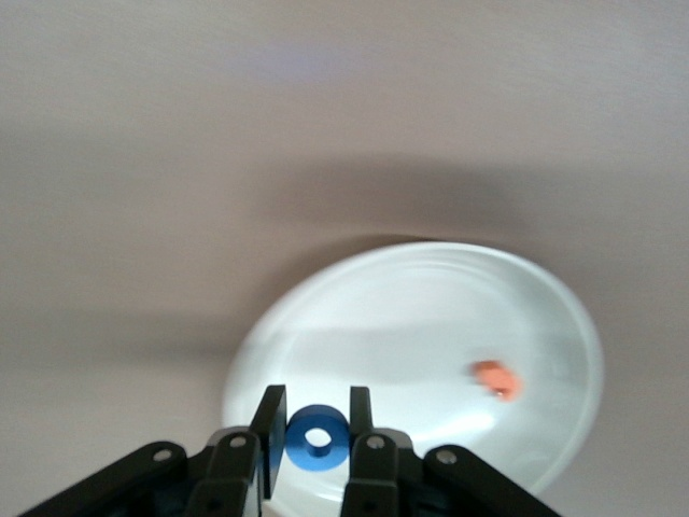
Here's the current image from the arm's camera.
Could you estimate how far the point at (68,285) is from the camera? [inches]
8.0 inches

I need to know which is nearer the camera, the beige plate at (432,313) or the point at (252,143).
the point at (252,143)

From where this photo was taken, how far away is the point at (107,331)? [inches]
8.4 inches

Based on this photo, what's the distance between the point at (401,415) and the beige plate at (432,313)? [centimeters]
6.8 centimeters

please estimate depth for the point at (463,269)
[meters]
0.212 meters

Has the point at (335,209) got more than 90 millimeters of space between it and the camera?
yes

